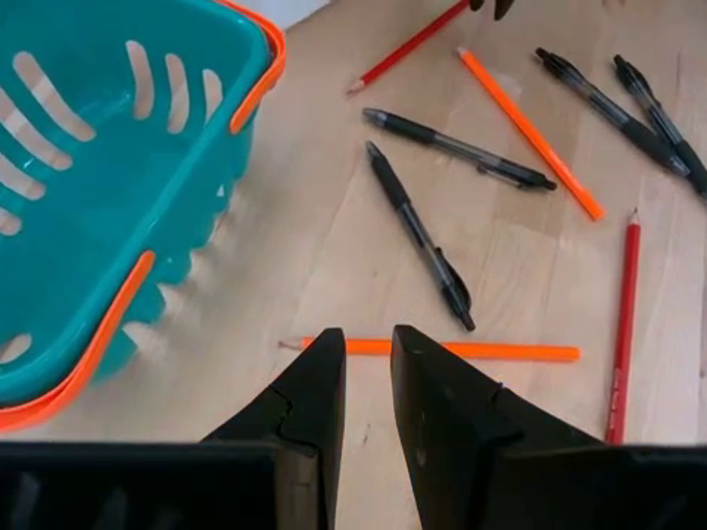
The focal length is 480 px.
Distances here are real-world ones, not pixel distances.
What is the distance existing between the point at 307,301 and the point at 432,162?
0.133 meters

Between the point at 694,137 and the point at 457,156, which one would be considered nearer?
the point at 457,156

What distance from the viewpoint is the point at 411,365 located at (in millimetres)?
87

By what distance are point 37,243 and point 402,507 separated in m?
0.256

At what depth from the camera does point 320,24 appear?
37.6 cm

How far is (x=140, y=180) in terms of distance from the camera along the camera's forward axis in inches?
11.76

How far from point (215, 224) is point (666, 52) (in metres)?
0.387

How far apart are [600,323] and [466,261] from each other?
0.087m

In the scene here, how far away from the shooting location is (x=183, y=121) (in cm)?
31.7

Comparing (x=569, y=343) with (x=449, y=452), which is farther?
(x=569, y=343)

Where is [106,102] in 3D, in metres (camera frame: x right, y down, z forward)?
(-0.168, -0.111, 0.311)

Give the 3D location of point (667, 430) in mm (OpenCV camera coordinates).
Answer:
(174, 93, 278)

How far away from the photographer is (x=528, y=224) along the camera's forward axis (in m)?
0.323

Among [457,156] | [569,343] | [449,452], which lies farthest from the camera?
[457,156]

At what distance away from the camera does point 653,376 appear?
0.952 ft

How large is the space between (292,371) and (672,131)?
15.19 inches

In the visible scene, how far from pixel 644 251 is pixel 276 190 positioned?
0.243 meters

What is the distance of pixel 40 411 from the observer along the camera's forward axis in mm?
158

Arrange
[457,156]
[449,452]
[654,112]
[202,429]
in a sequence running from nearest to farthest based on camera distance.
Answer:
1. [449,452]
2. [202,429]
3. [457,156]
4. [654,112]

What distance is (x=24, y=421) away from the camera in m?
0.157

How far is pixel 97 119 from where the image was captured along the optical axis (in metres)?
0.309

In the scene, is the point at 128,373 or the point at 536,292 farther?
the point at 536,292

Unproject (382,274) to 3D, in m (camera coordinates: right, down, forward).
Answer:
(0.017, 0.006, 0.295)
